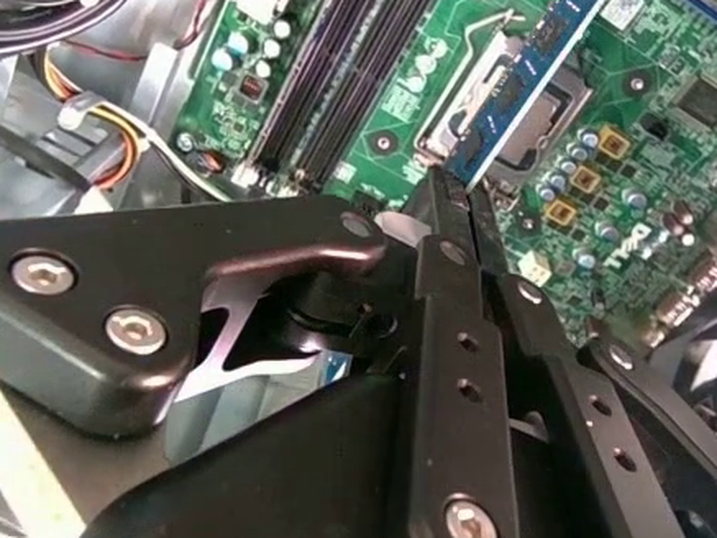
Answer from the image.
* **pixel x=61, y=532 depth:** 0.07 metres
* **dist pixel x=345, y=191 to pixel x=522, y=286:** 0.17 metres
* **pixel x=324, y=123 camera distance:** 0.27 metres
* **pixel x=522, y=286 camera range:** 0.13 metres
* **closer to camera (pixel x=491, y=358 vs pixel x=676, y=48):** Pixel x=491, y=358
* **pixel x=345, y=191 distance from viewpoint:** 0.29 metres
